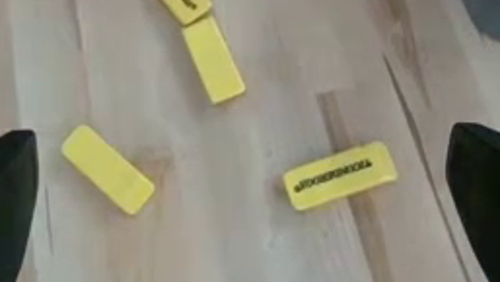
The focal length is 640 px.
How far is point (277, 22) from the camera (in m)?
0.385
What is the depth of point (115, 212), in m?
0.357
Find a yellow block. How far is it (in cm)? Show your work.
Location: (129, 187)
Edges: (70, 135), (145, 203)
Size in the image = √((145 - 70)² + (203 - 135)²) = 101 px
True size ≈ 5.9 cm
Distance = focal length · true size / size in the image = 640 · 5.9 / 101 = 37.4 cm
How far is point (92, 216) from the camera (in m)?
0.358
